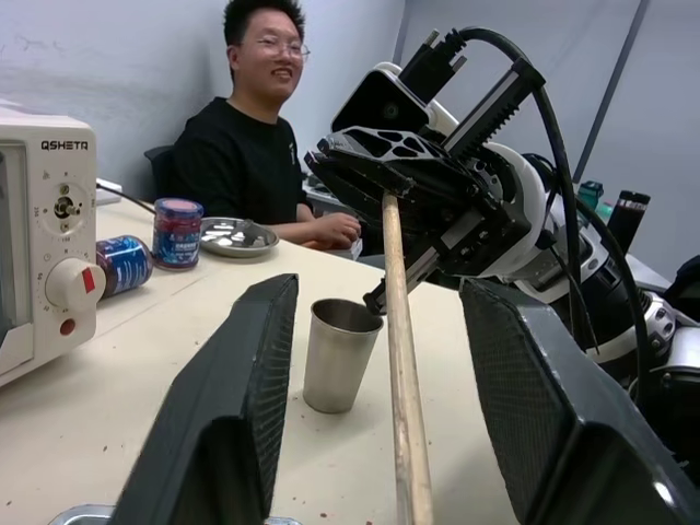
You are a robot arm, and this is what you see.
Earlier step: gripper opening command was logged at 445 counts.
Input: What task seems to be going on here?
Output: A robot arm seems to be handling a long stick next to a cup on the table.
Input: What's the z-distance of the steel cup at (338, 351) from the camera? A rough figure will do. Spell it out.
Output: Thirty-five centimetres
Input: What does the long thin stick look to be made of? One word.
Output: Wood
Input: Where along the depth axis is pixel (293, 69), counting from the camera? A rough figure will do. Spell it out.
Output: One hundred five centimetres
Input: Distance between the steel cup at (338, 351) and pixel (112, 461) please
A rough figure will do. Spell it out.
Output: Seventeen centimetres
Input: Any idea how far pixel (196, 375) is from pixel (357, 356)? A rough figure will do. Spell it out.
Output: Twenty-nine centimetres
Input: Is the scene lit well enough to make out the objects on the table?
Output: Yes, the lighting is bright and even enough to see them clearly.
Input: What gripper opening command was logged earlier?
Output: It was logged at 445 counts.
